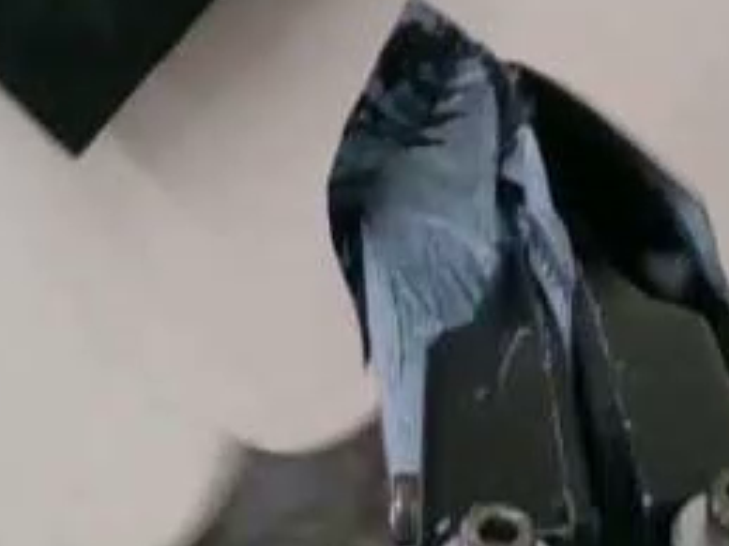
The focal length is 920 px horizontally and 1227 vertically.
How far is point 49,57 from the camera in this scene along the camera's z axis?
20.48 inches

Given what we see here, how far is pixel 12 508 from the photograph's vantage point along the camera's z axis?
2.497 feet

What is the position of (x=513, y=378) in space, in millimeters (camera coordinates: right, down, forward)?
(18, 10, 111)

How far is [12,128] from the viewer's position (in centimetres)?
59.6

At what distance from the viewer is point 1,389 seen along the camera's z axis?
2.300 feet

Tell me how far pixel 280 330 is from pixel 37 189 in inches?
6.89

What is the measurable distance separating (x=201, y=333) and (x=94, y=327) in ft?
0.250

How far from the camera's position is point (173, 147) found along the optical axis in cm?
59.5

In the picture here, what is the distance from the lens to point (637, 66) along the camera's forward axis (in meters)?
0.547

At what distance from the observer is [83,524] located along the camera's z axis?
0.767 metres

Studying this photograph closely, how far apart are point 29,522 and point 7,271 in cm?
19.6

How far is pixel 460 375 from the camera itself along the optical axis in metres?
0.113

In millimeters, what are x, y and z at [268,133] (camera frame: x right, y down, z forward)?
(-59, -66, 586)

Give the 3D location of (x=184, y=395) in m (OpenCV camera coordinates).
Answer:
(-0.133, 0.068, 0.694)

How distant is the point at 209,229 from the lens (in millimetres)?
623
